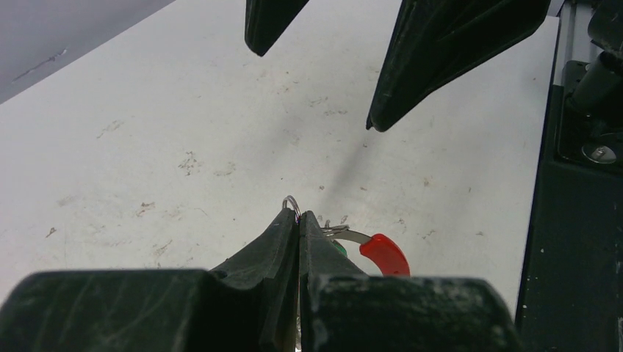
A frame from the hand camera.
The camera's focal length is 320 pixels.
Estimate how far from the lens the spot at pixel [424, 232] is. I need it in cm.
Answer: 29.6 cm
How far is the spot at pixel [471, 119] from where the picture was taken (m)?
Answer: 0.384 m
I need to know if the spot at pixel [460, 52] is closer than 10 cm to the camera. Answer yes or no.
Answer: no
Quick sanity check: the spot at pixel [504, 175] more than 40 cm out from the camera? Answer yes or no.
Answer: no
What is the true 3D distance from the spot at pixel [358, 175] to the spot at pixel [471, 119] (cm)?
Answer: 16.5 cm
